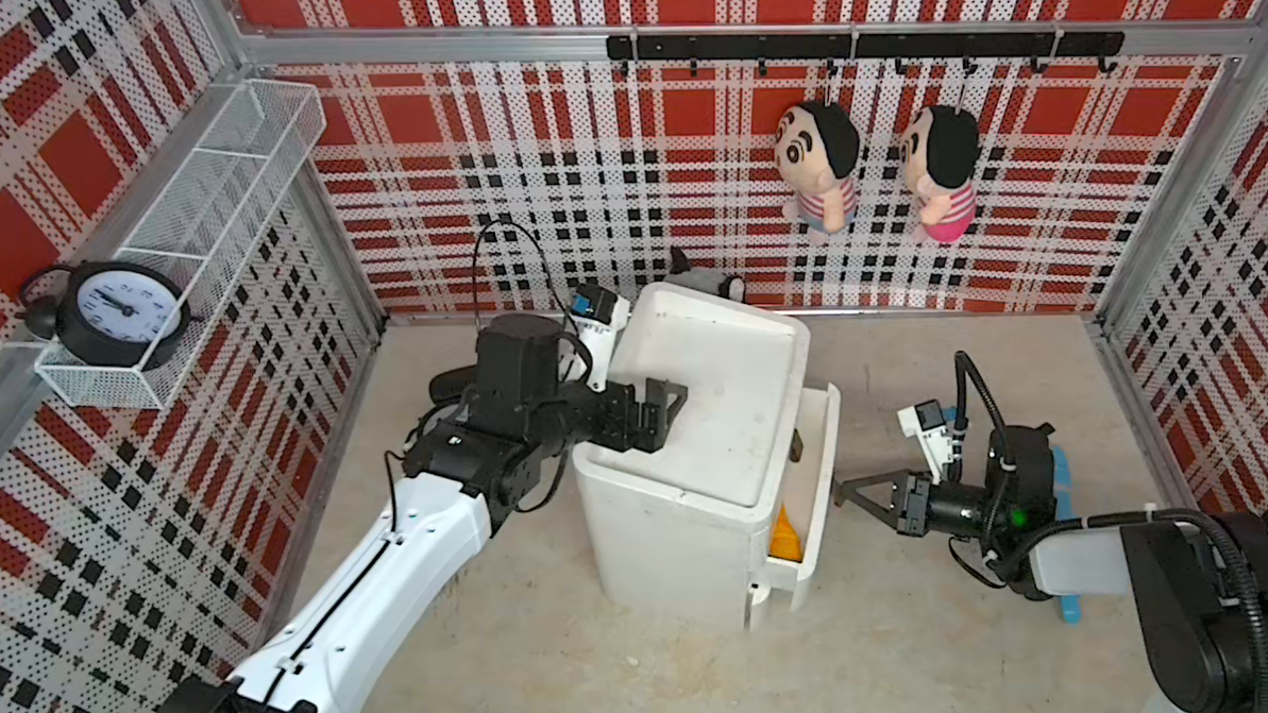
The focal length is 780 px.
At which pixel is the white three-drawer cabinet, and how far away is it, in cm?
(695, 525), 73.3 cm
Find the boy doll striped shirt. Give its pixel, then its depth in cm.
(817, 143), 92.9 cm
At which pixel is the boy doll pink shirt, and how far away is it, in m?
(943, 146), 0.949 m
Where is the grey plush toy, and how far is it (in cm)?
(728, 284), 97.4 cm
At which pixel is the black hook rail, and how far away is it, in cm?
(763, 47), 90.5 cm
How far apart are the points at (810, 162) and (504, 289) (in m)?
0.57
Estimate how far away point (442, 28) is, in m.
0.92
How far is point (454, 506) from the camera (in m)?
0.53
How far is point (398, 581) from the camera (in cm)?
48.7
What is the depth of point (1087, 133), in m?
1.04
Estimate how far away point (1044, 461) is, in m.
0.76
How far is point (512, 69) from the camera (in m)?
0.96
